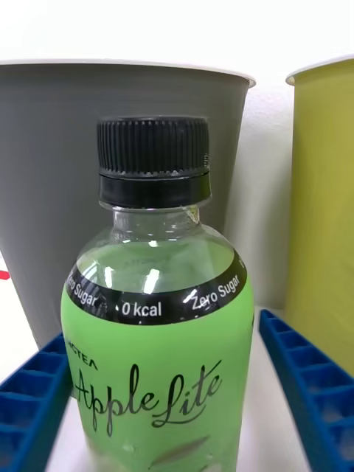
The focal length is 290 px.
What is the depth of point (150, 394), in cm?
7.4
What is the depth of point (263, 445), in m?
0.197
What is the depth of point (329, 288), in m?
0.154
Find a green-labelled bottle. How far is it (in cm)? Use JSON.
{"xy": [158, 332], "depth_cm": 6.9}
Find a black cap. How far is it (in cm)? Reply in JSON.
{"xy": [155, 161], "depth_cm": 7.2}
